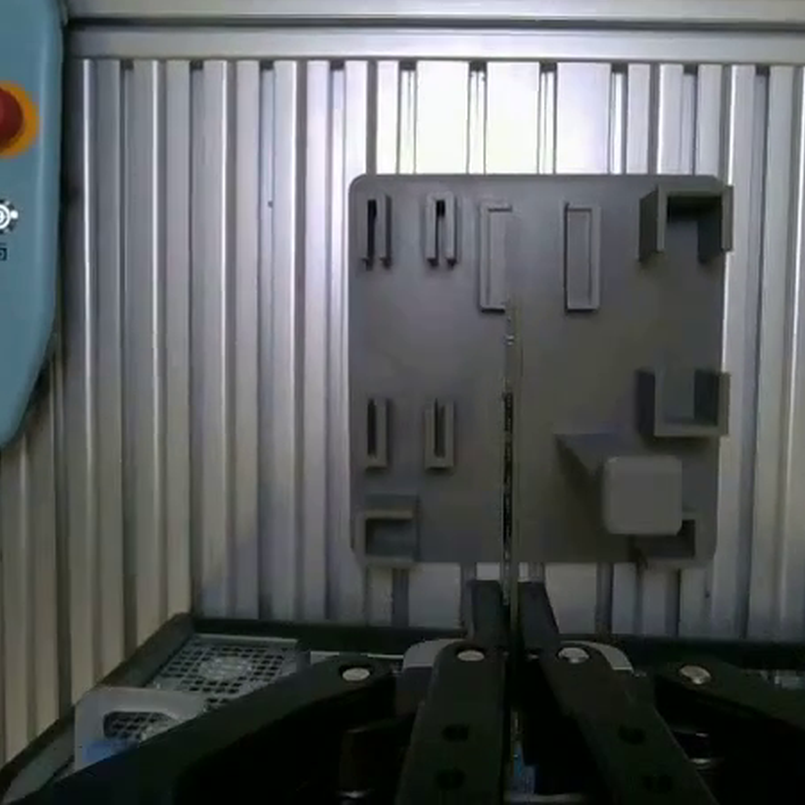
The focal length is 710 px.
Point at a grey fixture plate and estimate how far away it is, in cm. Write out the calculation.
Pixel: (573, 286)
Edge pixels: (539, 175), (539, 559)
Apparent span = 559 - 175 = 384 px
Actual span ≈ 21.5 cm
Distance from the camera = focal length * actual span / apparent span = 710 * 21.5 / 384 = 39.8 cm
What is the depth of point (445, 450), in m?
0.376
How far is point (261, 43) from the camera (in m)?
0.392
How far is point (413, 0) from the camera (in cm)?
39.0
